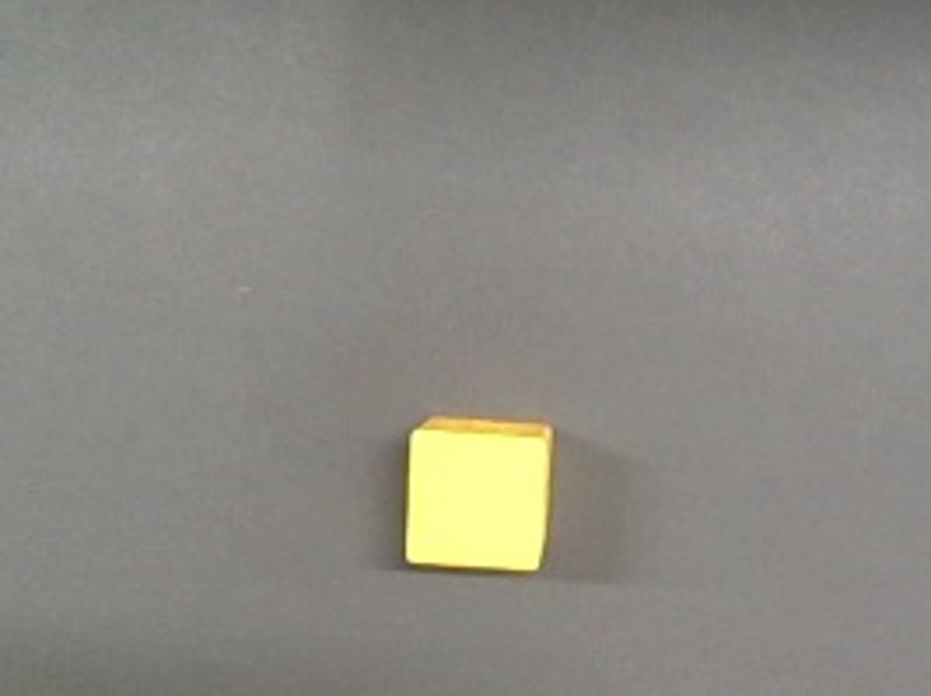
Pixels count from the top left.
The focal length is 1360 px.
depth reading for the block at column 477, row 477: 49.6 cm
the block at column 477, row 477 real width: 5.1 cm
